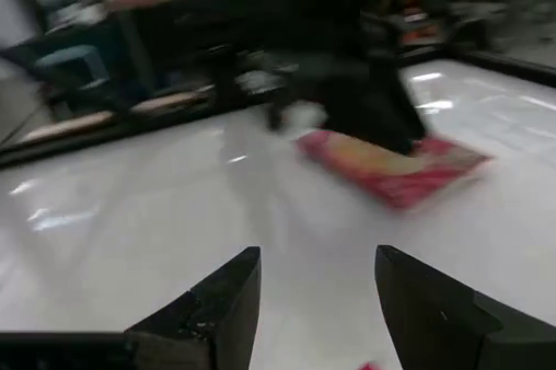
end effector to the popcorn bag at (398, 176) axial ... 0.186 metres.
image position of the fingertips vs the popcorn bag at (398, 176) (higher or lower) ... Lower.
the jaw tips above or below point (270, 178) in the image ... Below.
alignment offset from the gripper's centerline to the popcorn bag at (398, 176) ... Right by 0.086 metres and down by 0.030 metres.
